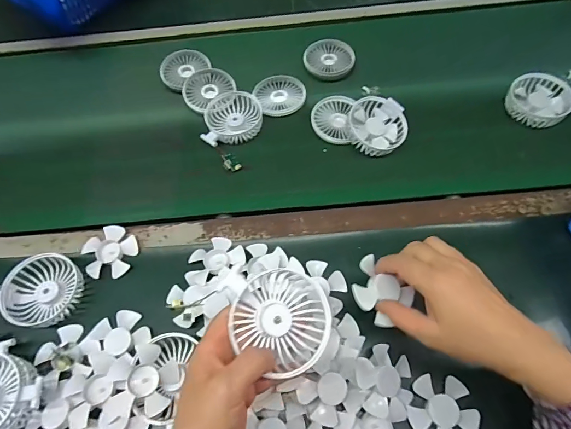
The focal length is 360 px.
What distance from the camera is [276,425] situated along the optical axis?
380mm

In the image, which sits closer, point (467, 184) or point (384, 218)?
point (384, 218)

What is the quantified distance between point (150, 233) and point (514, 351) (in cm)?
43.6

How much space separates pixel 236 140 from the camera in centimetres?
56.9

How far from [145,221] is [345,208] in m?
0.282

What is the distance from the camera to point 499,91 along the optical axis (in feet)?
1.924

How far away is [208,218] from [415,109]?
0.434 m

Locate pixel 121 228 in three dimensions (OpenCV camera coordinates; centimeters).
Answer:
(-22.7, 1.9, 50.3)

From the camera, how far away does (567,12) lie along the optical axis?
785 mm

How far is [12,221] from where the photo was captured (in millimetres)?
543

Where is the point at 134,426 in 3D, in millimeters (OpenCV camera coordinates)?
(-163, 229, 394)

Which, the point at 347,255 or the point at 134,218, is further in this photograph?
the point at 134,218

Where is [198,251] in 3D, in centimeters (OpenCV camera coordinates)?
(-11.6, 5.0, 48.3)

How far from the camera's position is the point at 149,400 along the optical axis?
38.4 cm

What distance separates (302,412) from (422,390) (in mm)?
132

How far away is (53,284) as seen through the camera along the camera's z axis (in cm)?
46.4

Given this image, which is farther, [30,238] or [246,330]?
[30,238]

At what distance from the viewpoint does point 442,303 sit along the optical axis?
302mm

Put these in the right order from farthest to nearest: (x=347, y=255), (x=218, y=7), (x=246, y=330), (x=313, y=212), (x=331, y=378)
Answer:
1. (x=218, y=7)
2. (x=313, y=212)
3. (x=347, y=255)
4. (x=331, y=378)
5. (x=246, y=330)

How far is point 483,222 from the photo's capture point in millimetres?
486

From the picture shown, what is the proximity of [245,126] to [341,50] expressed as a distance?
24.2 cm

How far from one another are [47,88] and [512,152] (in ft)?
2.854

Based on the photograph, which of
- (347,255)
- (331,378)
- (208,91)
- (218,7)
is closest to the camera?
(331,378)
